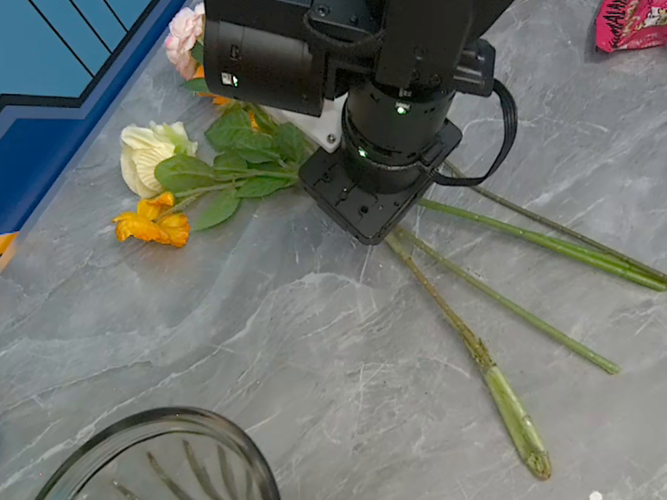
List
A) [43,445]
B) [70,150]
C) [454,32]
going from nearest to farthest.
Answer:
[454,32] → [43,445] → [70,150]

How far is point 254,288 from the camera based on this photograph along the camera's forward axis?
50.2 centimetres

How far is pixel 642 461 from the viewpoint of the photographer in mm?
332

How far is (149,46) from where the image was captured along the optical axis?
2.569 ft

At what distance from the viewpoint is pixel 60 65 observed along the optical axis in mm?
690

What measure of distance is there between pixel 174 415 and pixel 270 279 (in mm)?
293

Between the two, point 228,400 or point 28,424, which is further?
point 28,424

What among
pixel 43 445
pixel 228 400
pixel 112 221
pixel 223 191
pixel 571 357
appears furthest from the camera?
pixel 112 221

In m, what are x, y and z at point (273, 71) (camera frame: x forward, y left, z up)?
(0.290, 0.027, 0.081)

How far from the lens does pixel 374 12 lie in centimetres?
25.7

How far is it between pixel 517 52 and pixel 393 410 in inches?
13.39

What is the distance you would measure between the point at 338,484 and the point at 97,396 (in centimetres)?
22.5

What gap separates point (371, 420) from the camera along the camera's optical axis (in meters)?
0.406

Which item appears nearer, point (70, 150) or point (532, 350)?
point (532, 350)

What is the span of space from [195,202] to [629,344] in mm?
402

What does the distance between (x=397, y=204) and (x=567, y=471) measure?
191mm

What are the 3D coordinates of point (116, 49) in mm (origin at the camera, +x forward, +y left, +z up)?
(743, 256, 224)

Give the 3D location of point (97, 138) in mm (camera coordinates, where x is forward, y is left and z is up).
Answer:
(685, 256, 114)

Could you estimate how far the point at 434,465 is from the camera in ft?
1.231

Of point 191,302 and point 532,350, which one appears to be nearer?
point 532,350

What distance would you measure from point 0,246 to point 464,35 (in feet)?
1.967

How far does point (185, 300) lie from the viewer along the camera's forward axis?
519 mm

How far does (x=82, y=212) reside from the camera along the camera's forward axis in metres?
0.627
